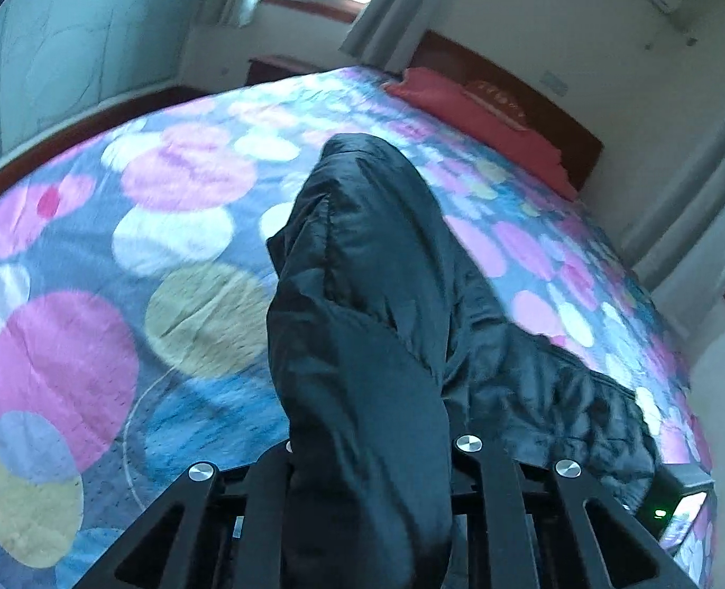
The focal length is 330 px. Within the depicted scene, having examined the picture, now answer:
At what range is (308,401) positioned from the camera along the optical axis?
7.9cm

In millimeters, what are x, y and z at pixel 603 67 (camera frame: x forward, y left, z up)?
(1022, -1231, 1215)

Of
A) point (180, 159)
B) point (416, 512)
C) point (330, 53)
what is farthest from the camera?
point (330, 53)

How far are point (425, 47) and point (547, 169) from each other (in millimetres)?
812

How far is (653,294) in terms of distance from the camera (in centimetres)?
72.0

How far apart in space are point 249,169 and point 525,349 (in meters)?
0.38

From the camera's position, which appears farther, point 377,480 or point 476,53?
point 476,53

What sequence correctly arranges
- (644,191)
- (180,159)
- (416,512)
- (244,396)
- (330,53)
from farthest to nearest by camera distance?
(330,53) > (644,191) > (180,159) > (244,396) > (416,512)

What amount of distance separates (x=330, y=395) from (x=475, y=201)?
636mm

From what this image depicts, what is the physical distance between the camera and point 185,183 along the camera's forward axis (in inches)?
12.37

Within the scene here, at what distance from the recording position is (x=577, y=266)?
66.0cm

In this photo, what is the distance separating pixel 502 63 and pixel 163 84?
2.11 m

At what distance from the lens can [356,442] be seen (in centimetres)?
6.9

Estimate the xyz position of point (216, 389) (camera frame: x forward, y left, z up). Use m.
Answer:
(0.196, 0.099, -0.062)

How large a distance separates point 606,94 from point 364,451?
1.98 metres

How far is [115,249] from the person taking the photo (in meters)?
0.22

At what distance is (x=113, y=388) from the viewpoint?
16.0 centimetres

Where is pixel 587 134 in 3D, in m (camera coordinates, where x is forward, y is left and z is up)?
(1.237, -1.149, 0.850)

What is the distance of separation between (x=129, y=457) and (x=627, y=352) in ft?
2.55

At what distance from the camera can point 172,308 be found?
0.715 ft

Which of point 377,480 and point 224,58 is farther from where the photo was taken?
point 224,58

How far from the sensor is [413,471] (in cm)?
6.6

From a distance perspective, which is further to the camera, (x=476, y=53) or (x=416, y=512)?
(x=476, y=53)
